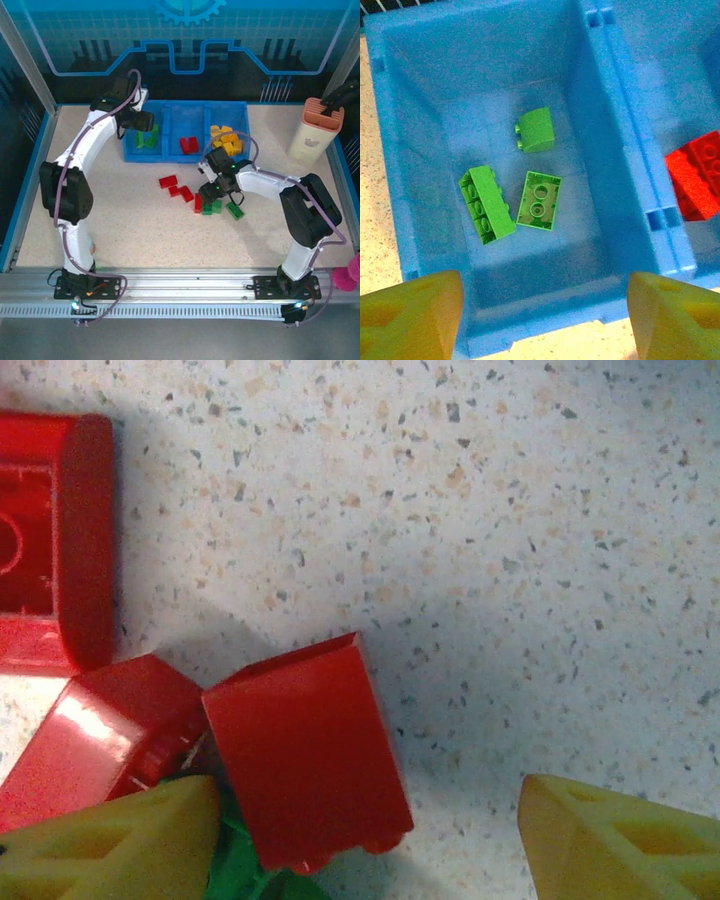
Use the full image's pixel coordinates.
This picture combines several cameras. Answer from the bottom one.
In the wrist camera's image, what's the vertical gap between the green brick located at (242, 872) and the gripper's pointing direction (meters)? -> down 0.023
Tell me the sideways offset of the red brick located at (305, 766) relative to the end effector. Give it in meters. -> left 0.012
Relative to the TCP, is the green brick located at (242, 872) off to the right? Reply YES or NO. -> NO.
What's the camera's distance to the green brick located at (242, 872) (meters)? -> 0.103
